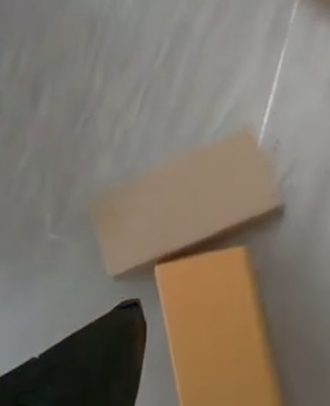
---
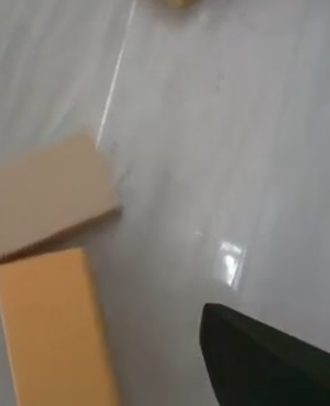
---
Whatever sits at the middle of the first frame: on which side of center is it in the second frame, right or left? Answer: left
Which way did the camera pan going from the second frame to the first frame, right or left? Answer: left
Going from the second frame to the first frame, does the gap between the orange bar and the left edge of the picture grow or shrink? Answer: grow
